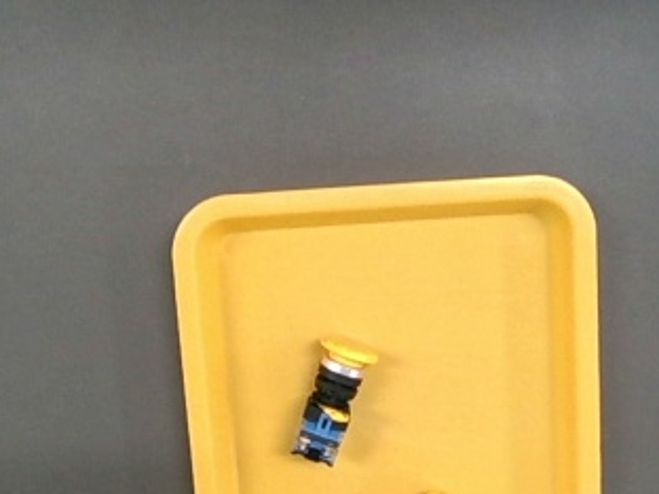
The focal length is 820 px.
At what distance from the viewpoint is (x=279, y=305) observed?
1.788ft

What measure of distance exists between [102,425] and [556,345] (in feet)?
1.029

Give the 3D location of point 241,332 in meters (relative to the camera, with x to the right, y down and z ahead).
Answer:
(-0.059, 0.058, 0.546)

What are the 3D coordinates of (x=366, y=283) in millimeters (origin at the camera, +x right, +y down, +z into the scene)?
(24, 26, 544)

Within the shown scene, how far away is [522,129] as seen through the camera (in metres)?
0.542

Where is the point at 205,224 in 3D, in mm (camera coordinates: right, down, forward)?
(-78, -13, 519)

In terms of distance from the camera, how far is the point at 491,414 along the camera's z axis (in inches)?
21.53

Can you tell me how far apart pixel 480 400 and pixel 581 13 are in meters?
0.257

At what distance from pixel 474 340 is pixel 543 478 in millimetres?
108

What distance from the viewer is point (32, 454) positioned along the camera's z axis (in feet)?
1.814

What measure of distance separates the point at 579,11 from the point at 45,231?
375 millimetres

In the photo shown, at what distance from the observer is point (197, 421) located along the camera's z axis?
0.527 meters

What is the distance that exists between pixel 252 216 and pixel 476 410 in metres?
0.198

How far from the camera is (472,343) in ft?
1.788

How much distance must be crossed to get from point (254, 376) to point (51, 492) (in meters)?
0.167

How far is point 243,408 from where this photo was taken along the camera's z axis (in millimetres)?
547

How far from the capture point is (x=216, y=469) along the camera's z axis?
0.529 meters

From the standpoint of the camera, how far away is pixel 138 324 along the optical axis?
54.9 cm
